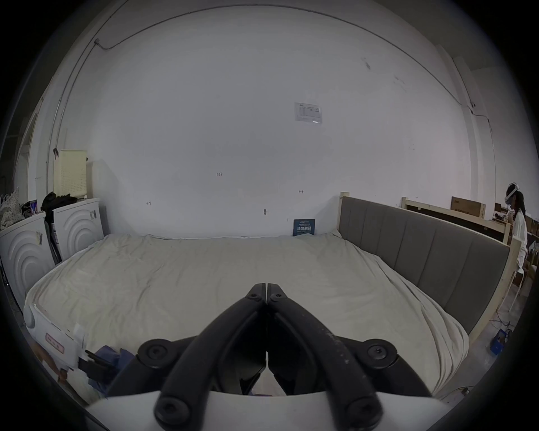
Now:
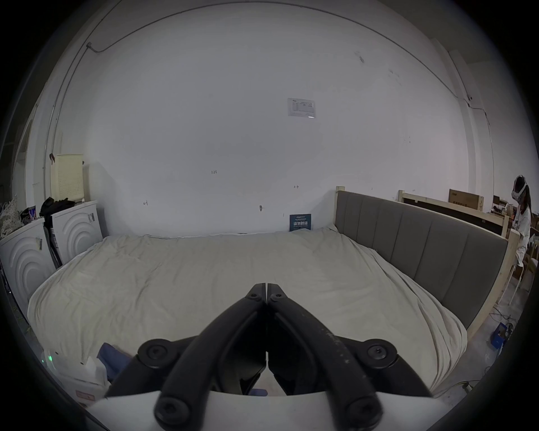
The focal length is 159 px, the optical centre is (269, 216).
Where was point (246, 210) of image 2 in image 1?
[250, 214]
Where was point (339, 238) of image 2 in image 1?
[343, 244]
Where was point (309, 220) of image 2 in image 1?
[313, 226]
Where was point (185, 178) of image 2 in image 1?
[190, 180]
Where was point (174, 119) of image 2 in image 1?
[180, 119]
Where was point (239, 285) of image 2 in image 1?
[243, 289]
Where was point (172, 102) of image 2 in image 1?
[179, 102]
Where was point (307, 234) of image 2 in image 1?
[310, 239]
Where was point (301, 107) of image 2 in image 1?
[308, 112]
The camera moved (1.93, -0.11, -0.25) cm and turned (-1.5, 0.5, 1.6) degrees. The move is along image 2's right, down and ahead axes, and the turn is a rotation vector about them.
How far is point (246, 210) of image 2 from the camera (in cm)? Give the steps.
Same point in image 1: (250, 214)
Lens distortion: small
Corrected for the turn = (250, 214) rotated by (1.5, -0.5, -1.6) degrees = (248, 210)
Shift in x = 248 - 246 = 2 px, too small to triangulate
Depth ≈ 117.3 cm
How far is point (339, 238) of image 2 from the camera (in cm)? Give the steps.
Same point in image 1: (343, 244)
Lens distortion: too large to triangulate
Depth ≈ 94.9 cm
